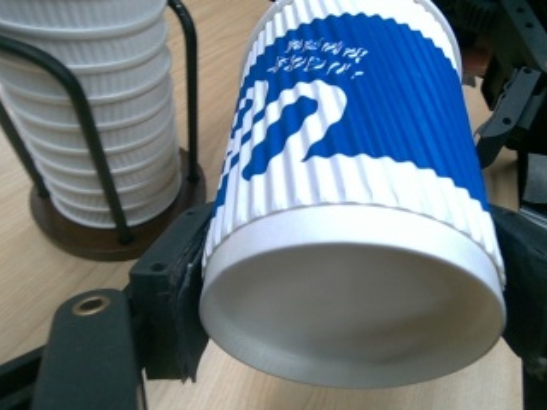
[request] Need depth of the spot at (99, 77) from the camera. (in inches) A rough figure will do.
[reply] The camera is 6 inches from the spot at (99, 77).
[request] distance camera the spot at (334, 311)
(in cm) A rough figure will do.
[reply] 7 centimetres.
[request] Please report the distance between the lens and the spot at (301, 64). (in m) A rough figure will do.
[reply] I'd estimate 0.08 metres.
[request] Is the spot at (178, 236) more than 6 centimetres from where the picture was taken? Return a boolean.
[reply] true
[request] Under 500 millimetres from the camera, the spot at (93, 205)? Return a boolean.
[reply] true
